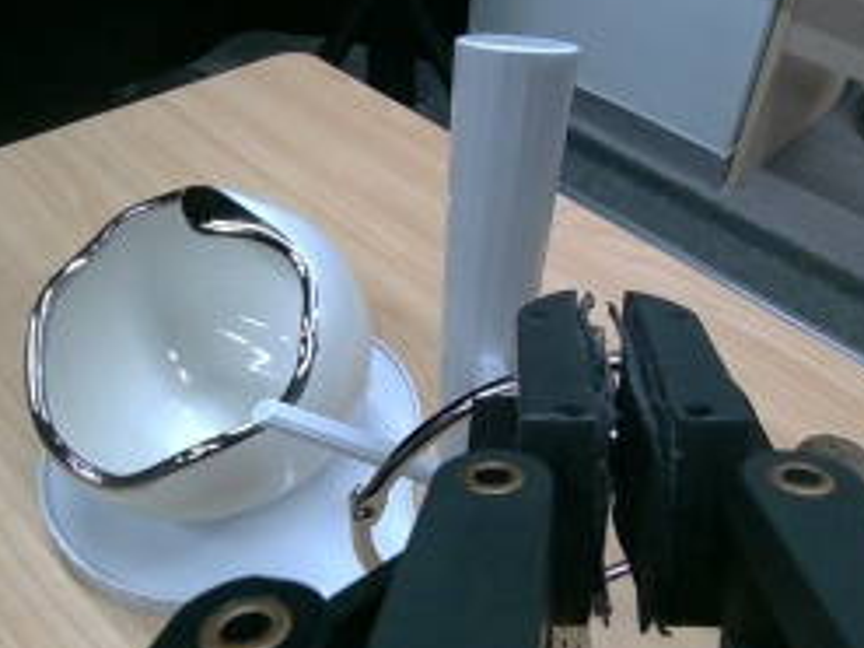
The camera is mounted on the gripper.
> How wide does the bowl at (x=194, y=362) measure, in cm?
I'd put it at 12.4cm.
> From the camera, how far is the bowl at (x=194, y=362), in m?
0.351m.
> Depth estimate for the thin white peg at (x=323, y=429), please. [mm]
186mm.
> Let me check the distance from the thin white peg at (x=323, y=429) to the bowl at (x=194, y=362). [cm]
Approximately 19.7cm.
